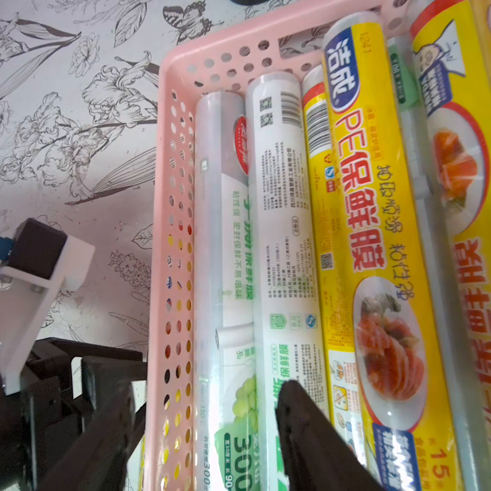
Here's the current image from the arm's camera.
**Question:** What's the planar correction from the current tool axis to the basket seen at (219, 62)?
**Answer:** Right by 0.3 inches; up by 4.3 inches.

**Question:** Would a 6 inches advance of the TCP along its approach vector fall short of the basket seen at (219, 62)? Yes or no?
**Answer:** Yes.

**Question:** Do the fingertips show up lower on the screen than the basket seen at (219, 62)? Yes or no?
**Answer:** Yes.

